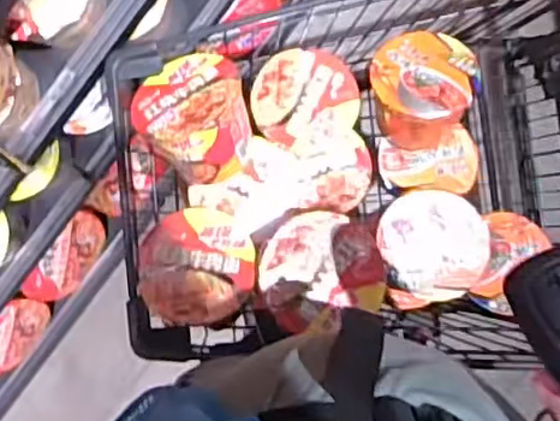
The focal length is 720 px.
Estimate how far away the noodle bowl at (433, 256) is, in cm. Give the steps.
Opposite edges: (431, 189), (431, 303)
Real size ≈ 14.3 cm
Size in the image = 303 - 189 = 114 px
Distance = focal length * real size / size in the image = 720 * 14.3 / 114 = 90.3 cm
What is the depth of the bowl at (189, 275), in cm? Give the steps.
Opposite edges: (136, 267), (256, 267)
Real size ≈ 14.2 cm
Size in the image = 256 - 136 = 120 px
Distance = focal length * real size / size in the image = 720 * 14.2 / 120 = 85.2 cm
